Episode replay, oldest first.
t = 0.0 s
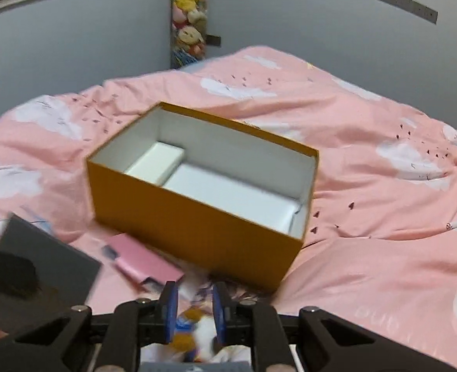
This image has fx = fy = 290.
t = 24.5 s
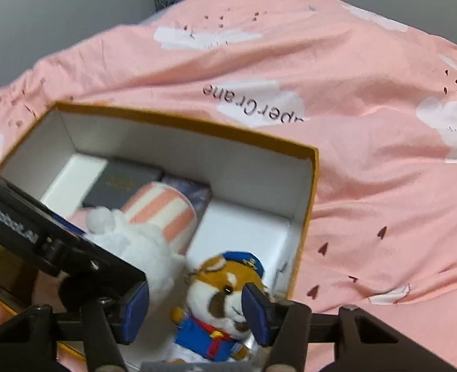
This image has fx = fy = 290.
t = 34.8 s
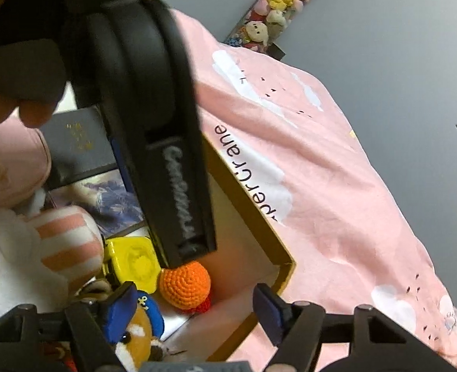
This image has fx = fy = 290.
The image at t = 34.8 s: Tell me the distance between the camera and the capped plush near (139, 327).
15.5 cm
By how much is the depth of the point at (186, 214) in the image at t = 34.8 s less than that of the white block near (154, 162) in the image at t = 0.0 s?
43.6 cm
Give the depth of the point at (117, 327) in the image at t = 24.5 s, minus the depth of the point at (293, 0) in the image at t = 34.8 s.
-146.7 cm
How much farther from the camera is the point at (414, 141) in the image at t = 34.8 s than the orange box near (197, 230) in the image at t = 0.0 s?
108.5 cm
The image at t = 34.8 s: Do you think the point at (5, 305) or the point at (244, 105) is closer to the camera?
the point at (5, 305)
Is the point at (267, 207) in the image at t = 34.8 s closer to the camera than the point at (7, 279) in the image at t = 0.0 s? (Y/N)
N
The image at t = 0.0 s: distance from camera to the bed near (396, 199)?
52.9 cm
